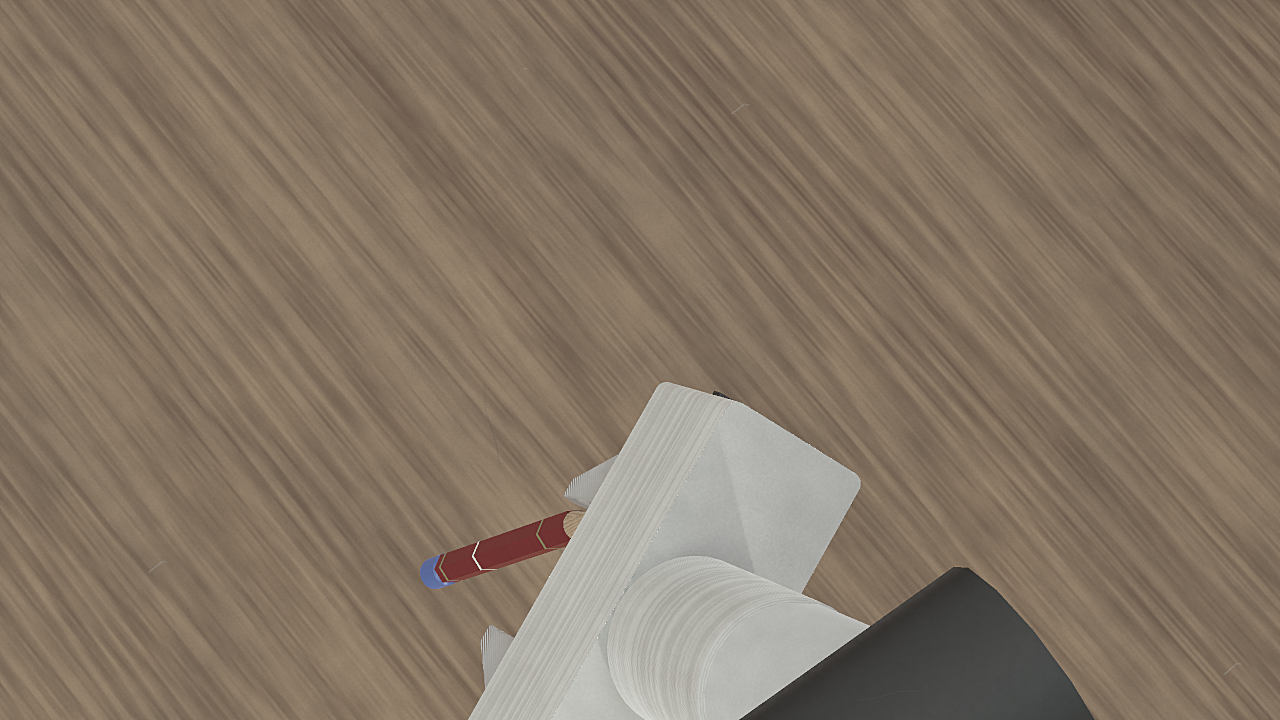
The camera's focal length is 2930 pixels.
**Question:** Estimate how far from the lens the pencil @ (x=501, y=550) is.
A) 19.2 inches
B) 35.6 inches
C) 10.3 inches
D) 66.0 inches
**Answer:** B) 35.6 inches

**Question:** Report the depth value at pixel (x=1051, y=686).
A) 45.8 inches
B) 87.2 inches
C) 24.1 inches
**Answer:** C) 24.1 inches

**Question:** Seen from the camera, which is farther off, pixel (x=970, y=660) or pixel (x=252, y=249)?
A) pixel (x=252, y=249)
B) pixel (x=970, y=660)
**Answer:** A) pixel (x=252, y=249)

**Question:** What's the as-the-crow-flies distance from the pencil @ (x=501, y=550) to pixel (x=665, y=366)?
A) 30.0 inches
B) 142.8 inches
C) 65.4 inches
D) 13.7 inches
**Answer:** D) 13.7 inches

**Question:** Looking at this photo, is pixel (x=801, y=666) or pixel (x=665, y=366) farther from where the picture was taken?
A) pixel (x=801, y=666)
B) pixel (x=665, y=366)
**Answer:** B) pixel (x=665, y=366)

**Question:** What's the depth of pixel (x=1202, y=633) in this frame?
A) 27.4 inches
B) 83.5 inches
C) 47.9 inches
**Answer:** C) 47.9 inches

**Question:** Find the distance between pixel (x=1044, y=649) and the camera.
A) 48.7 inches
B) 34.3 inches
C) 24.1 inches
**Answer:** C) 24.1 inches

